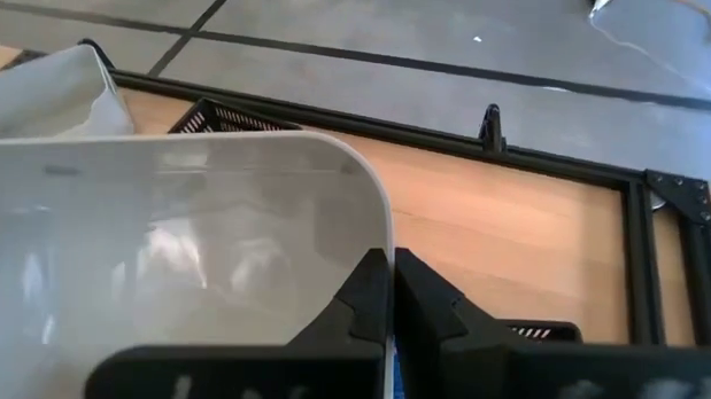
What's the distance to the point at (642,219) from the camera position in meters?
0.41
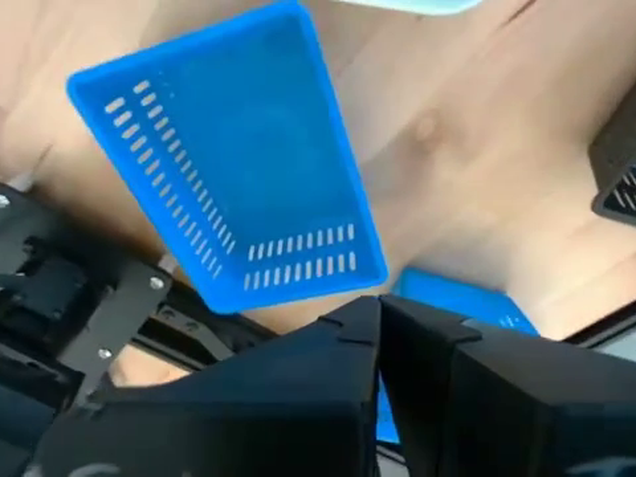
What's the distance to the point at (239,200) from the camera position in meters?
0.28
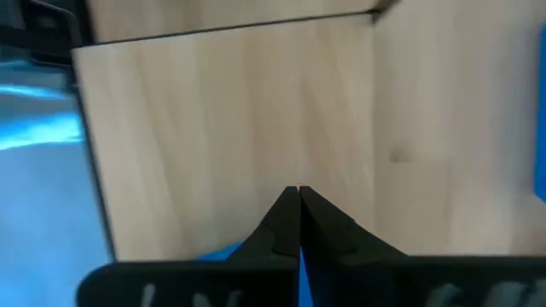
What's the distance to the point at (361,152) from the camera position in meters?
0.18
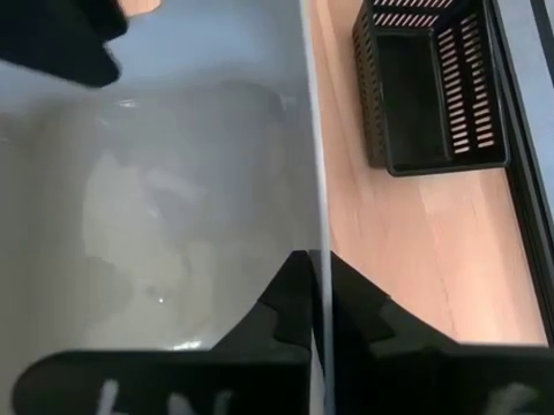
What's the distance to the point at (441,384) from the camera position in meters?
0.04
